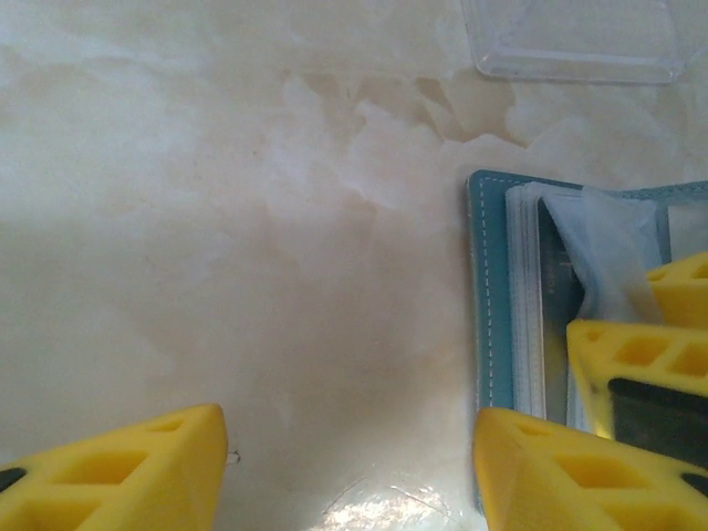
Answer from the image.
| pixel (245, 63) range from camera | 11.5 cm |
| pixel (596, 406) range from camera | 9.8 cm |
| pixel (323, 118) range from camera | 12.2 cm |
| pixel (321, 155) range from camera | 12.1 cm |
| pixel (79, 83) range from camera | 10.0 cm |
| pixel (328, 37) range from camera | 12.5 cm |
